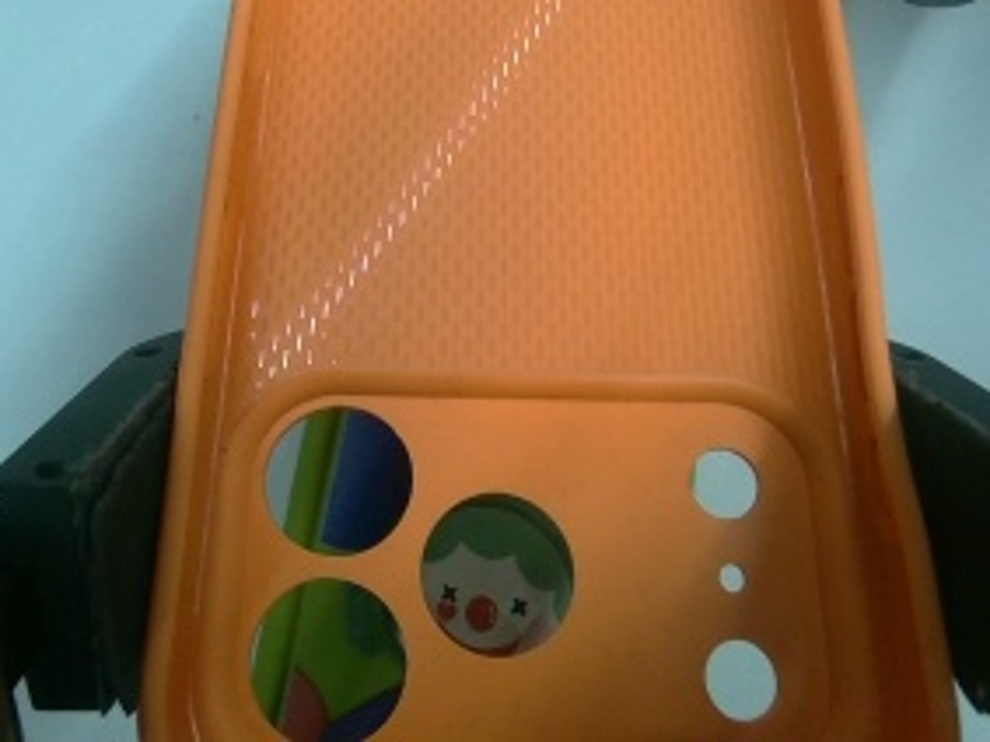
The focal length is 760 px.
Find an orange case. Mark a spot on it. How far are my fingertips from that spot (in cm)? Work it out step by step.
Where the fingertips would meet: pixel (512, 372), depth: about 11.4 cm
Orange case: pixel (536, 243), depth: about 8.9 cm
Ahead = object depth - fingertip depth = 8.9 - 11.4 = -2.5 cm
Right of the fingertips: about 0.1 cm
Down from the fingertips: about -1.7 cm
Distance = sqrt(ahead^2 + right^2 + down^2) = sqrt((-2.5)^2 + 0.1^2 + (-1.7)^2) = 3.0 cm
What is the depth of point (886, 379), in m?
0.08
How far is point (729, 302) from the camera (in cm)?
8.7
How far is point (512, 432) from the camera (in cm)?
8.1
